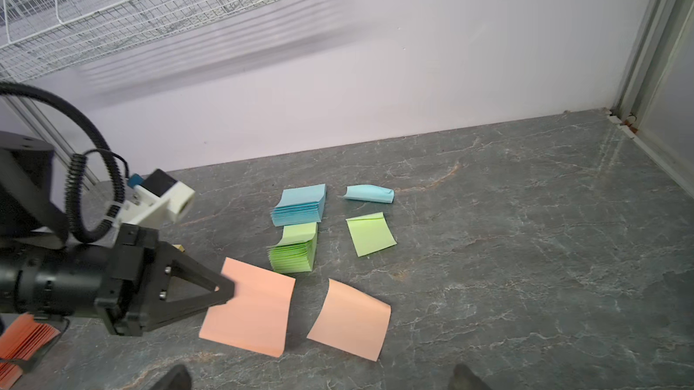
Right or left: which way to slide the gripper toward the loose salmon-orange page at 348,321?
Right.
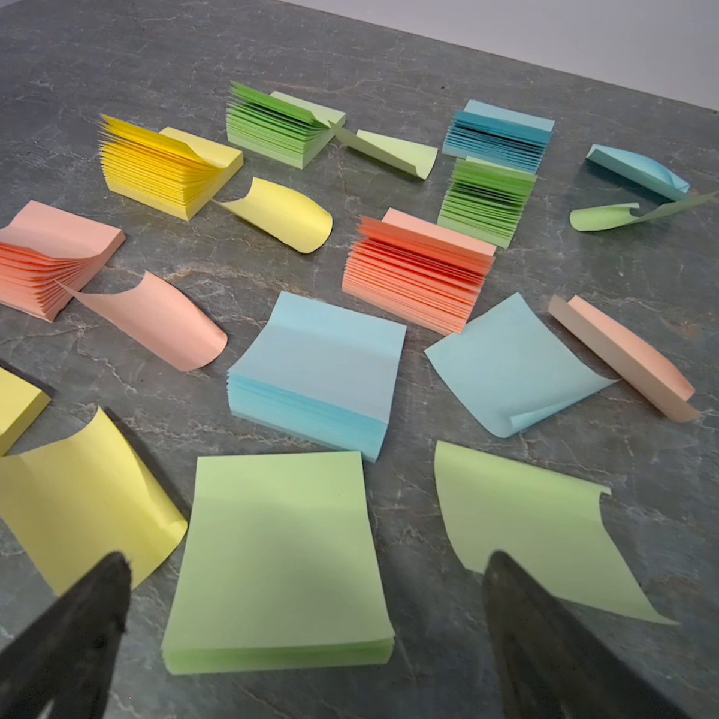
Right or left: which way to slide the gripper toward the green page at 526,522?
Right.
